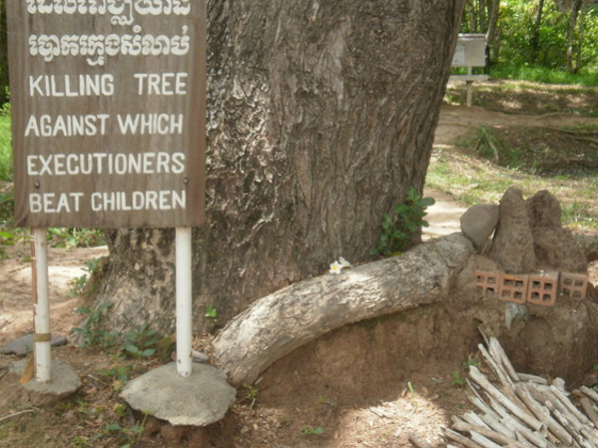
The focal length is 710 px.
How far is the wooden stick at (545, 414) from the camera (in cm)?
332.2
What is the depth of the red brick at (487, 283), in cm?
387.7
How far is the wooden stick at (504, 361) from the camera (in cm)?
368.9
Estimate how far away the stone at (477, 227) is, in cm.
415.2
